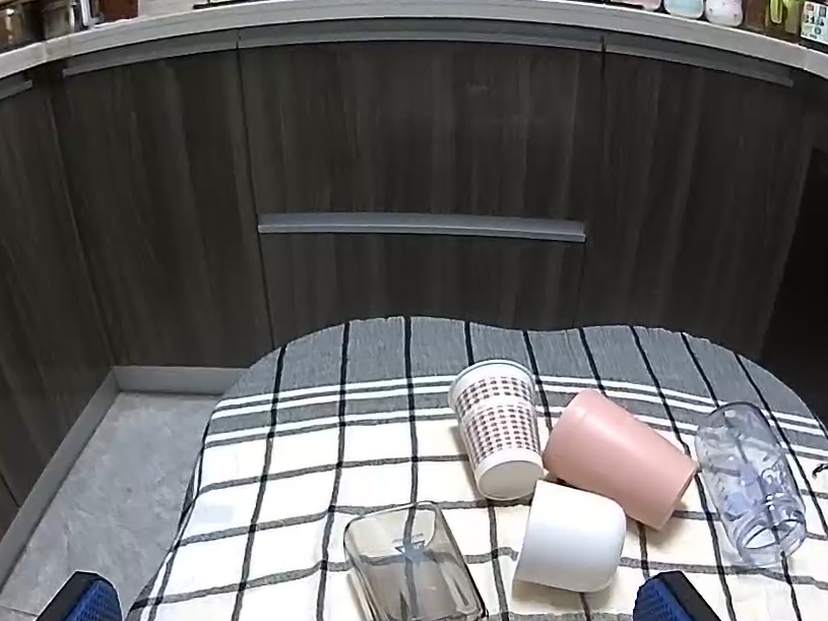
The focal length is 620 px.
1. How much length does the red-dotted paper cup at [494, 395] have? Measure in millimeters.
109 millimeters
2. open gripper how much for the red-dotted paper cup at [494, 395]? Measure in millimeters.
61 millimeters
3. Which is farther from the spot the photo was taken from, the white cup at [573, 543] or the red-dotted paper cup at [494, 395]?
The red-dotted paper cup
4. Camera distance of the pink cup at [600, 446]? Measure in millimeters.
430 millimeters
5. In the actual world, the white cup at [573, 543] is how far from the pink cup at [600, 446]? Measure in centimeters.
9.4 centimeters
